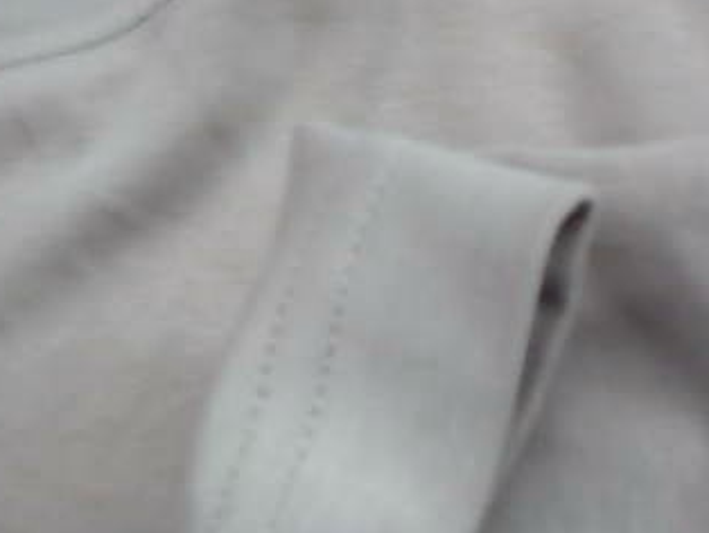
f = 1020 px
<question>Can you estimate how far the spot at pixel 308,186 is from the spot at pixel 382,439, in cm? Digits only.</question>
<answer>4.4</answer>
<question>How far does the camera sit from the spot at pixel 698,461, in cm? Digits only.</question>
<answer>15.6</answer>
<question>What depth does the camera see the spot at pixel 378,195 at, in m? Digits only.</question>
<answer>0.161</answer>
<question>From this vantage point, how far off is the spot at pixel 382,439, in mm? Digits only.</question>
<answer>152</answer>
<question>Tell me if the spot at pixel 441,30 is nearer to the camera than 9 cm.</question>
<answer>no</answer>
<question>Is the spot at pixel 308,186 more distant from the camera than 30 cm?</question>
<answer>no</answer>
